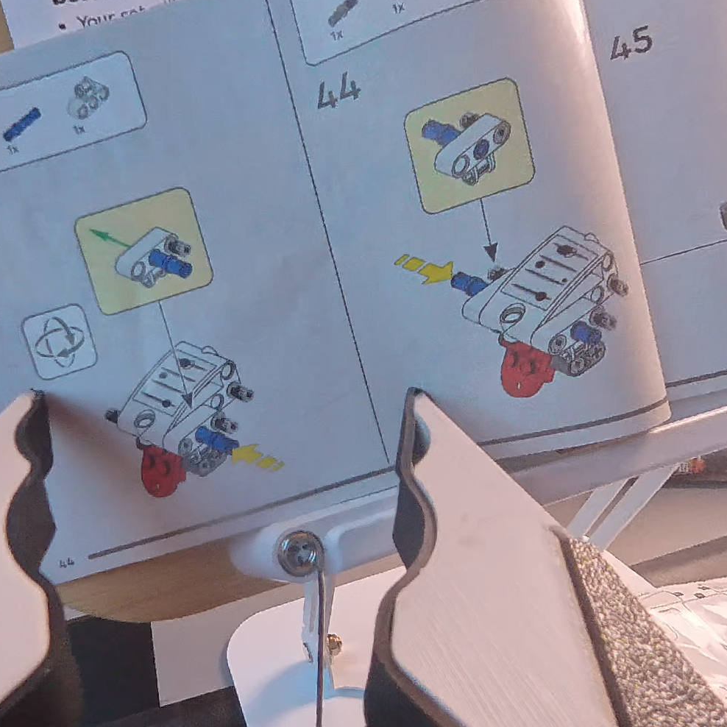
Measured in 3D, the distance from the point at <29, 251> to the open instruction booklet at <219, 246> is 4.6 cm.
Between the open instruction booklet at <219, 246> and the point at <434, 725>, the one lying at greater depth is the open instruction booklet at <219, 246>.
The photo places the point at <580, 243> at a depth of 16.7 cm.
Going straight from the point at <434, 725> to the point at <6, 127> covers 15.1 cm.
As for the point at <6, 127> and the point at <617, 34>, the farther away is the point at <617, 34>.
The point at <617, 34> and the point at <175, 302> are 13.6 cm apart.
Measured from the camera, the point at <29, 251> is 13.3 cm away.
